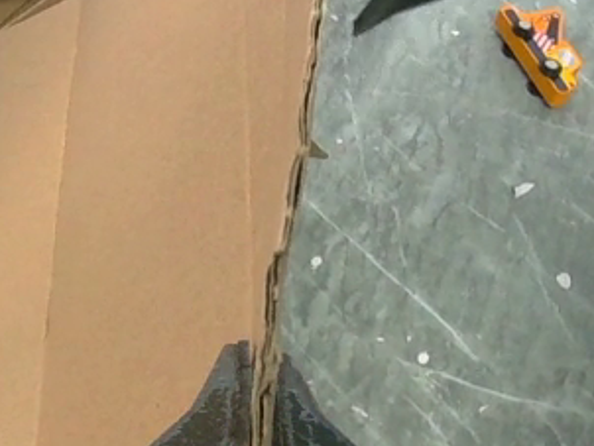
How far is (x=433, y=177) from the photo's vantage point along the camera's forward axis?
1.775ft

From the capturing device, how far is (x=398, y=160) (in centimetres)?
55.0

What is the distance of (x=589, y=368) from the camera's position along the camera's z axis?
0.470 m

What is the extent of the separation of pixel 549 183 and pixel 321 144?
16.0 cm

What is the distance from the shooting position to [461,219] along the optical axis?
52.4 centimetres

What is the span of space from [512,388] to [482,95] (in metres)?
0.222

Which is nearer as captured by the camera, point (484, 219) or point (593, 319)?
point (593, 319)

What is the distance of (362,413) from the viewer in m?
0.461

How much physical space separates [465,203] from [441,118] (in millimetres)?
72

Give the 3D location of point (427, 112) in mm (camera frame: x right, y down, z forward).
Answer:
(95, -79, 569)

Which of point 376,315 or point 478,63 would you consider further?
point 478,63

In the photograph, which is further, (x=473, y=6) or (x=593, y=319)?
(x=473, y=6)

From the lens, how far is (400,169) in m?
0.546

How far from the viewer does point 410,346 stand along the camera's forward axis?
0.481 m

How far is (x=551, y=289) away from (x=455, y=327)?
0.068 metres

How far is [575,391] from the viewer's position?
0.463 metres

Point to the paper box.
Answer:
[152, 109]

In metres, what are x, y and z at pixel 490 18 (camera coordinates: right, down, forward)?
(0.150, -0.158, 0.612)
